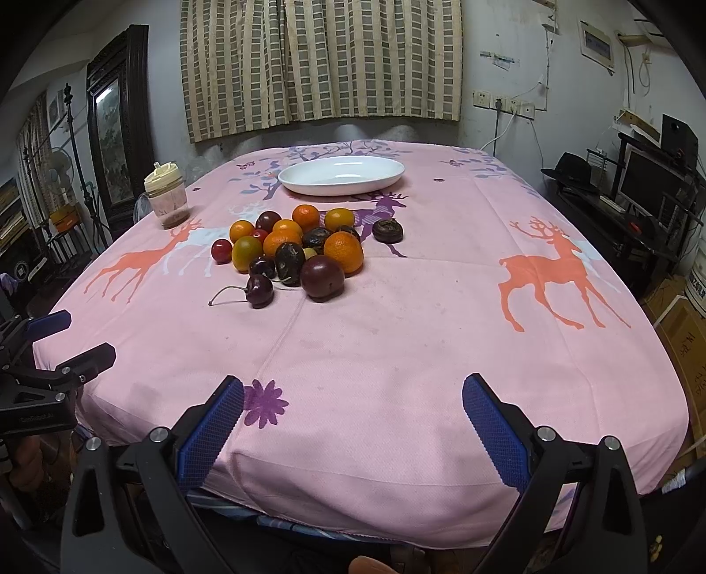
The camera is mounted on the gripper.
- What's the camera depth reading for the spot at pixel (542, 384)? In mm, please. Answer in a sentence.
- It's roughly 164 millimeters from the lens.
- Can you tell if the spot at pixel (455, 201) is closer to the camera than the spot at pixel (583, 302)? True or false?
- False.
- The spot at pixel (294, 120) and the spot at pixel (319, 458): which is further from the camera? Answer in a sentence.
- The spot at pixel (294, 120) is further.
